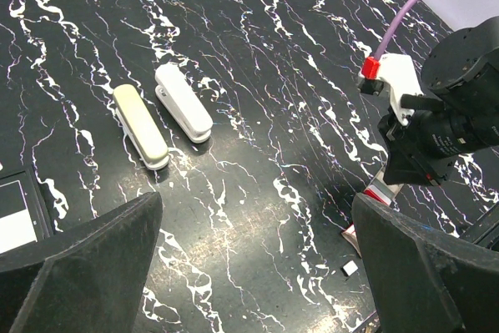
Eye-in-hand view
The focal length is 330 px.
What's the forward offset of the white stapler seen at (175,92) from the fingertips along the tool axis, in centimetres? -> roughly 25.0 cm
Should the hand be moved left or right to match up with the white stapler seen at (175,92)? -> left
